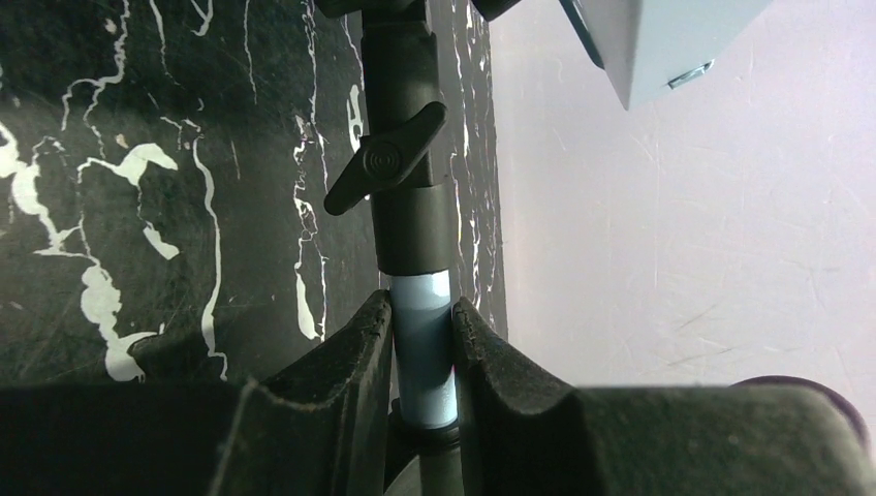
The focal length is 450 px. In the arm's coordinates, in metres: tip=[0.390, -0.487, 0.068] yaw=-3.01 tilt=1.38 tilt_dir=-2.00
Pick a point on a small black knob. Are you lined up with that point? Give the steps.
Small black knob: pixel (384, 160)
Spot straight below the gripper: (301, 304)
Gap right in the picture ~ -0.046 m, ignoring height (the point only appears right of the landing spot because of the viewpoint)
Gap up in the picture ~ 0.035 m
Picture right, in the arm's axes = (cos(yaw), sin(yaw)) = (cos(-3.01), sin(-3.01)) = (-0.991, -0.131)
Picture up, in the arm's axes = (-sin(yaw), cos(yaw)) = (0.131, -0.991)
Move = gap right * picture right + gap up * picture up = -0.046 * (-0.991, -0.131) + 0.035 * (0.131, -0.991) = (0.050, -0.029) m
Goal = tip + move = (0.390, -0.487) + (0.050, -0.029) = (0.440, -0.516) m
Distance to move = sqrt(0.050**2 + (-0.029)**2) = 0.058 m
Lined up (within 0.02 m)? 0.058 >= 0.02, so no
